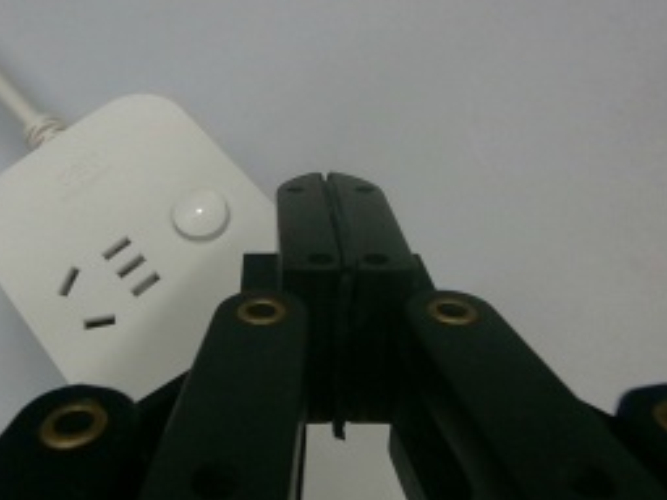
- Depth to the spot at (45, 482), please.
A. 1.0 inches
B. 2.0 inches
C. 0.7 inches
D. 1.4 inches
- B
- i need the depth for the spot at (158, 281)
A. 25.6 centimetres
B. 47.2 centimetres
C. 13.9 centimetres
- C
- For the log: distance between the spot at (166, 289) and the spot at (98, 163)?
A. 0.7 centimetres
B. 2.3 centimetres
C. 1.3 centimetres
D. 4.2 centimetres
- D
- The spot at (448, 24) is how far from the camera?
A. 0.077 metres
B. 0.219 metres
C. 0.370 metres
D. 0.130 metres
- B
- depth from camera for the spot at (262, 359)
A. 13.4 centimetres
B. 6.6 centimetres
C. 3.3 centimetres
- B
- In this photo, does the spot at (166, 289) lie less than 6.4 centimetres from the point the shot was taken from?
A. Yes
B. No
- B
